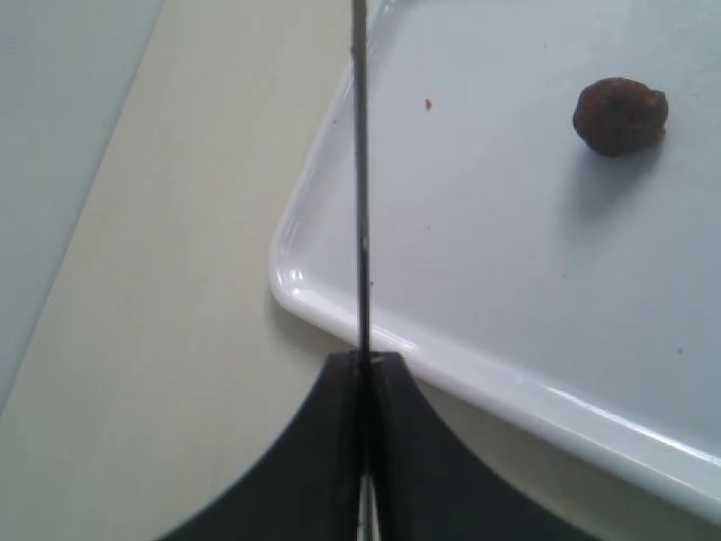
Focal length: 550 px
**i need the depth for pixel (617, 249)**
19.7 centimetres

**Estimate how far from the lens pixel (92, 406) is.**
32.9 centimetres

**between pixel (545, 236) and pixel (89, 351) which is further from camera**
Pixel (89, 351)

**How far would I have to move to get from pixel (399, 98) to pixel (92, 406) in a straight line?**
24.9 centimetres

